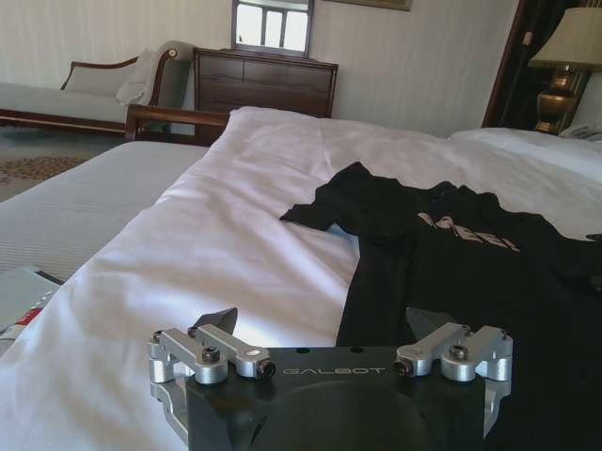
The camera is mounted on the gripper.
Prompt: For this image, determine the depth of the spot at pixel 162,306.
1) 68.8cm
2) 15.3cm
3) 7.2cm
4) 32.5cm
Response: 4)

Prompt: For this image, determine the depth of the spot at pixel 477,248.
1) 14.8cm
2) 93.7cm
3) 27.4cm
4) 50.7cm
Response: 4)

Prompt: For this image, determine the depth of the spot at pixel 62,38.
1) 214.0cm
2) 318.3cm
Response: 2)

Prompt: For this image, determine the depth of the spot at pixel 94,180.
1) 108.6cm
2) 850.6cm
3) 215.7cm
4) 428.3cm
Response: 1)

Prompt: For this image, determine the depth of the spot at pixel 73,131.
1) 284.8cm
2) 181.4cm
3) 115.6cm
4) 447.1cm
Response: 1)

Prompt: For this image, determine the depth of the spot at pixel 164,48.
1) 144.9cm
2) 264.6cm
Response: 2)

